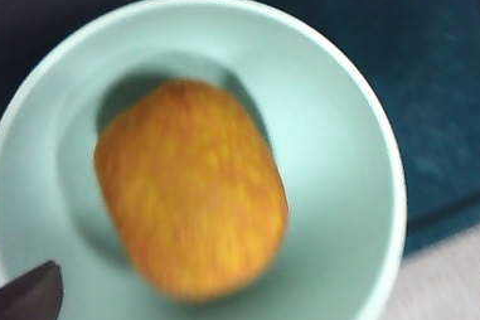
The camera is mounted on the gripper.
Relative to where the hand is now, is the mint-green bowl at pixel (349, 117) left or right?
right
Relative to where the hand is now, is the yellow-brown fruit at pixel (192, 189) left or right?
left
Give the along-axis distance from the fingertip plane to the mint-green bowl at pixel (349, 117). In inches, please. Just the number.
3.0
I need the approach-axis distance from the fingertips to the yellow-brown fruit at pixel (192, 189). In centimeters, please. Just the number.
5.4
